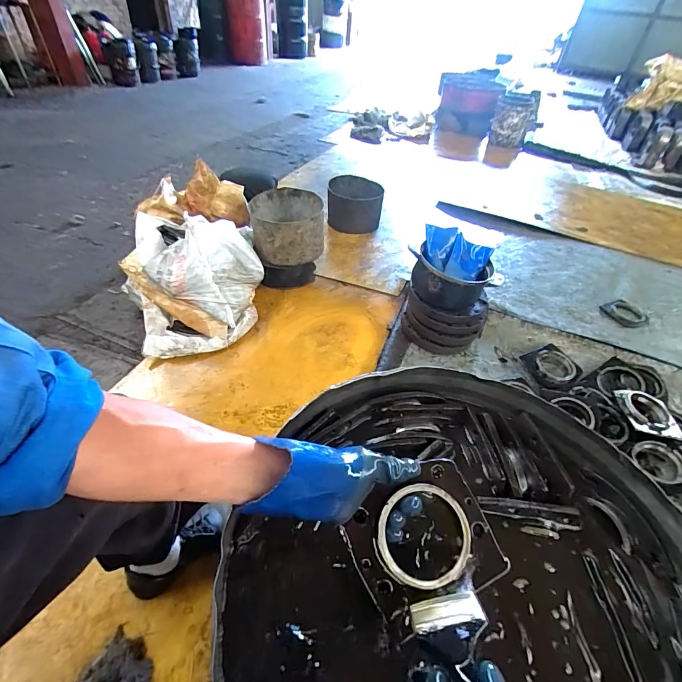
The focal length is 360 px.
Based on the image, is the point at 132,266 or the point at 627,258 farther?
the point at 627,258

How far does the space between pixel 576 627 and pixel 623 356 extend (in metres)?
1.04

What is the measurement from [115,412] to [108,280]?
1.26 m

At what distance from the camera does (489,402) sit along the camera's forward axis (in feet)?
2.12

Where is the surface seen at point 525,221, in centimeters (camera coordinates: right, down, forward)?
(102.0, -66.5, 202.1)

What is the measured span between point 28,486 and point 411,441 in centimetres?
46.5

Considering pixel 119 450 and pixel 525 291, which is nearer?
pixel 119 450

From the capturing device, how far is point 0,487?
10.70 inches

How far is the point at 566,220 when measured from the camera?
2.07 m

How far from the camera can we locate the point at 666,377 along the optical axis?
114.8 cm

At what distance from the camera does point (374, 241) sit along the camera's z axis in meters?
1.80

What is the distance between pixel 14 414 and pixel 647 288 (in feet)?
6.78

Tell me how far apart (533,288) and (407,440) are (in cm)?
126.2

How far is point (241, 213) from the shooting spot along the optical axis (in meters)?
1.43

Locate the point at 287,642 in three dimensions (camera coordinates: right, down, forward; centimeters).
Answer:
(-5.9, 33.4, 40.4)

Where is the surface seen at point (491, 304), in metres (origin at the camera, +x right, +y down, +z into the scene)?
(0.572, -0.137, 1.385)

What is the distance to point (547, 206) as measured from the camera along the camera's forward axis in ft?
7.09

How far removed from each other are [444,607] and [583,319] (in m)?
1.39

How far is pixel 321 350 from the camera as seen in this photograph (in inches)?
49.22

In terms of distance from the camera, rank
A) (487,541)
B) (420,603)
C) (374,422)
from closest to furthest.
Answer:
(420,603), (487,541), (374,422)

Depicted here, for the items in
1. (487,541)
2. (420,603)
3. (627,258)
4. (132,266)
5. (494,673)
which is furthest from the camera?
(627,258)

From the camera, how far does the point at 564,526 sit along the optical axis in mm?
513

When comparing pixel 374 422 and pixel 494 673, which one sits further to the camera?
pixel 374 422
